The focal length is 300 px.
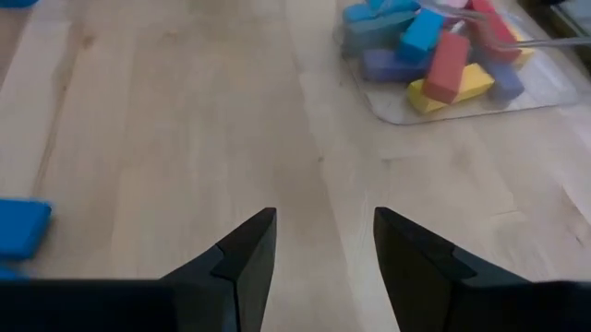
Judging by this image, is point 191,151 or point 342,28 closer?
point 191,151

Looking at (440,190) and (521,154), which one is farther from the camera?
(521,154)

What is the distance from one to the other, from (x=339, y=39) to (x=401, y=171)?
156 mm

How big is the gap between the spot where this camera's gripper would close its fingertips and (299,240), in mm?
89

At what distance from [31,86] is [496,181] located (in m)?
0.38

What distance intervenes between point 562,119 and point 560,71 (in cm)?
7.0

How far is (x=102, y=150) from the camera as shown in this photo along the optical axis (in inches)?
8.40

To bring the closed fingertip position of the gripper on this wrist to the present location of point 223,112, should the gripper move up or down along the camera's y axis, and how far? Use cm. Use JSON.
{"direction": "up", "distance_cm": 6.2}

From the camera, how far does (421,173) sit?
8.90 inches

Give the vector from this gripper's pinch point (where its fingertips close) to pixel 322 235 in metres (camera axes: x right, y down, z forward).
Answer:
(0.005, 0.026, 0.086)

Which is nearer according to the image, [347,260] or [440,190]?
[347,260]

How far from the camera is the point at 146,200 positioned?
0.647ft

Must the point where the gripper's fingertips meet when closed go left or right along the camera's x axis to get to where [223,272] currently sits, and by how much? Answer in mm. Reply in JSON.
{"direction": "left", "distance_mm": 26}

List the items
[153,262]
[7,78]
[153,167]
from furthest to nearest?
[7,78] → [153,167] → [153,262]

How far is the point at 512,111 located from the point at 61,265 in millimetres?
362

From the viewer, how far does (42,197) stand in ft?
0.63

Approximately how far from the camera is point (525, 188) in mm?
227

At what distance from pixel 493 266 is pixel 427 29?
254 mm

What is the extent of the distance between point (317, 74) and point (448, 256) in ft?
0.75

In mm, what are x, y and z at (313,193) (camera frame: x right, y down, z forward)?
(10, 18, 210)

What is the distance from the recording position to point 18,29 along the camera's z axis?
0.886 feet

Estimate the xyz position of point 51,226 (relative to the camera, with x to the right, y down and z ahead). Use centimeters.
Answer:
(-15.4, 3.7, 18.3)

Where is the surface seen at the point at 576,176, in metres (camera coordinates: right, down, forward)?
(0.222, 0.008, 0.237)

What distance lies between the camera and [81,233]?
0.18 metres

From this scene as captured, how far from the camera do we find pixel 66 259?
174 mm

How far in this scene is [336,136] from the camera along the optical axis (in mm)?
238

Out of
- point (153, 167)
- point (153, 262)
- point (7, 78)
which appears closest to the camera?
point (153, 262)
